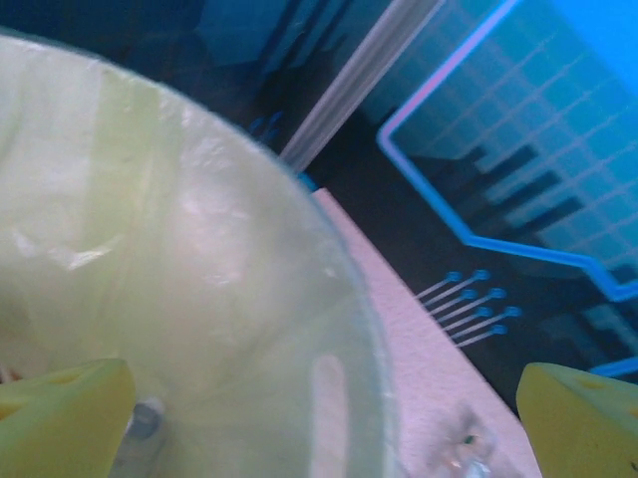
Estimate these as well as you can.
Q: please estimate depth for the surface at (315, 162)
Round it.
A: 0.67 meters
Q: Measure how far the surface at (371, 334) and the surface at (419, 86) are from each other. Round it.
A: 0.44 meters
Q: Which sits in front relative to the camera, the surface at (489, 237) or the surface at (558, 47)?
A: the surface at (558, 47)
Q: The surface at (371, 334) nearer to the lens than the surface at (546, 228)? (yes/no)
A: yes
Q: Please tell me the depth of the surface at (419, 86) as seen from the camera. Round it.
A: 0.52 meters
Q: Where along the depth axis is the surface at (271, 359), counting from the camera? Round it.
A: 0.23 meters
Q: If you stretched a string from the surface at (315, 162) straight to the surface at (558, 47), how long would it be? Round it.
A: 0.38 meters
